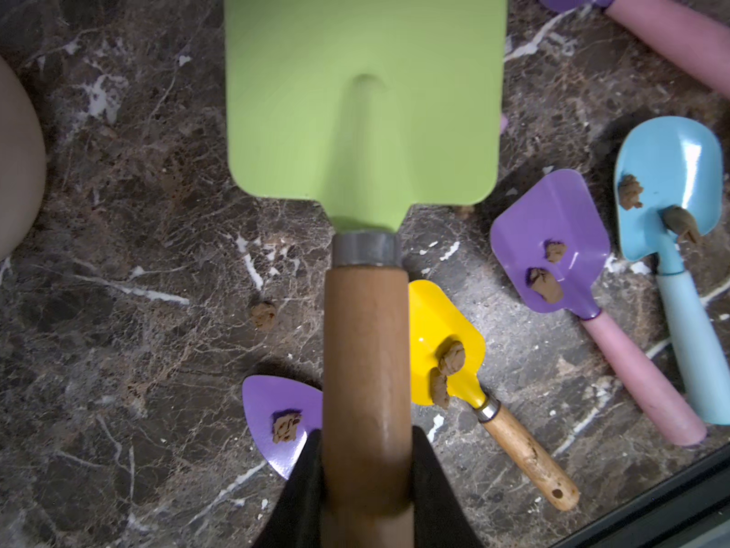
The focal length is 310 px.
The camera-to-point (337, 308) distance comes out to 7.2 centimeters.
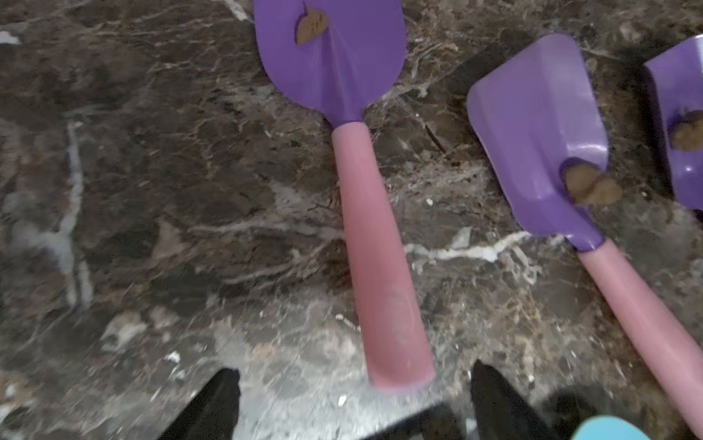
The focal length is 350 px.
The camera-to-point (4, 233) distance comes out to 13.7 centimeters.
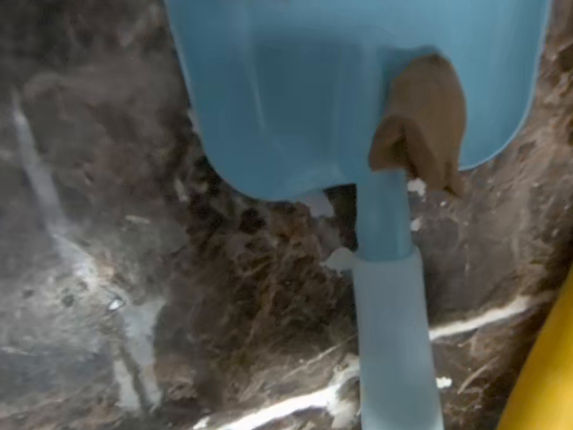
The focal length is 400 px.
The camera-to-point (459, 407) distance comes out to 12.7 centimeters.
